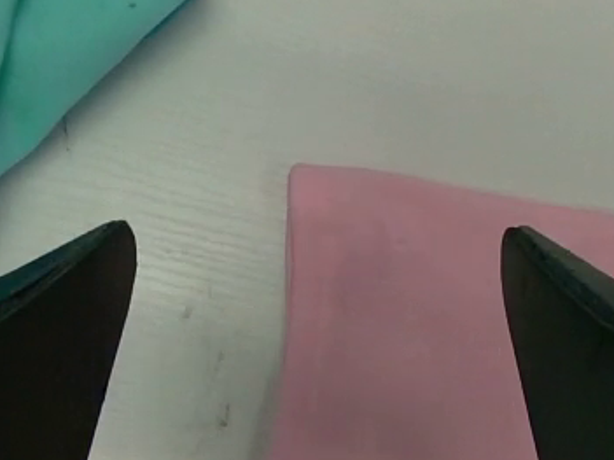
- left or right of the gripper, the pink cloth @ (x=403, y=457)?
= right
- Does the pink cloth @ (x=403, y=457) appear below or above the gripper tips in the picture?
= below
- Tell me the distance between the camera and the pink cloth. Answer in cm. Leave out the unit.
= 27.0
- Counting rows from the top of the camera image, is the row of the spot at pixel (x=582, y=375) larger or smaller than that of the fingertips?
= larger
